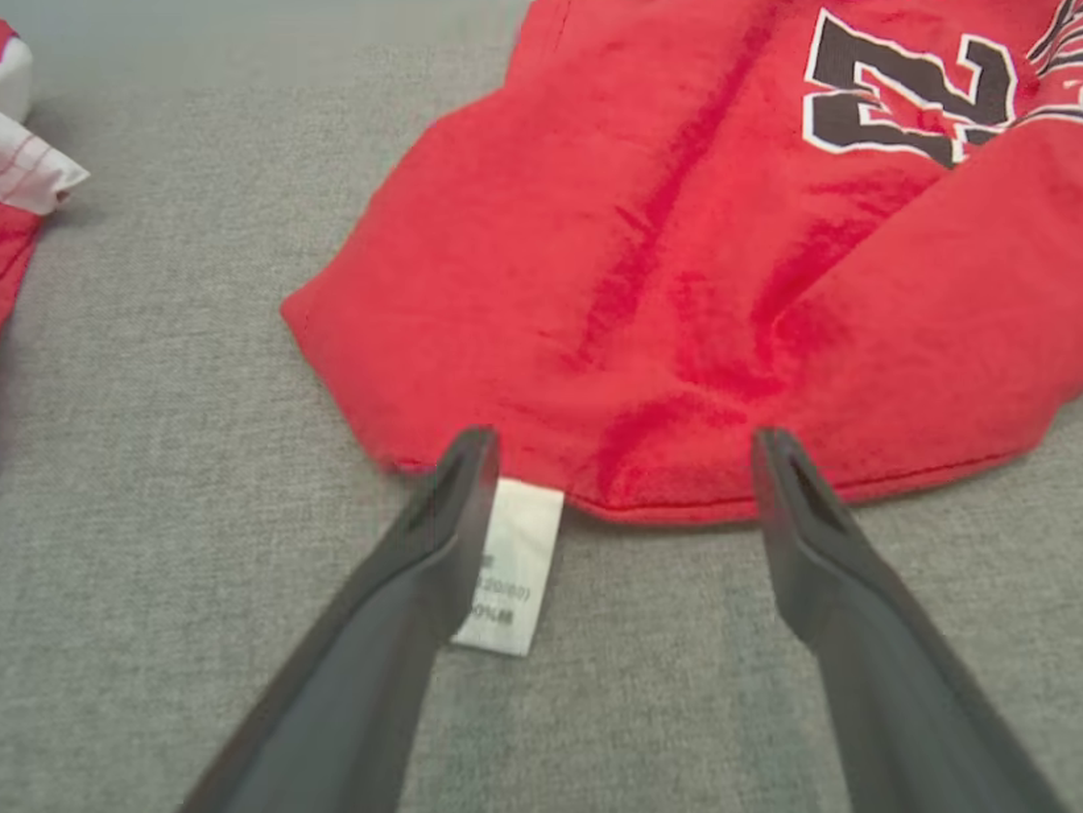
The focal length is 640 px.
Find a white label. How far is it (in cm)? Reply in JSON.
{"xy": [508, 566], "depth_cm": 12.2}
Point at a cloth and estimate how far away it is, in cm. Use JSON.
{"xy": [685, 289], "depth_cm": 16.9}
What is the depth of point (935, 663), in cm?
6.4
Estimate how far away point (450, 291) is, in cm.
15.0
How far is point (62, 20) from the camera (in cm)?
33.5
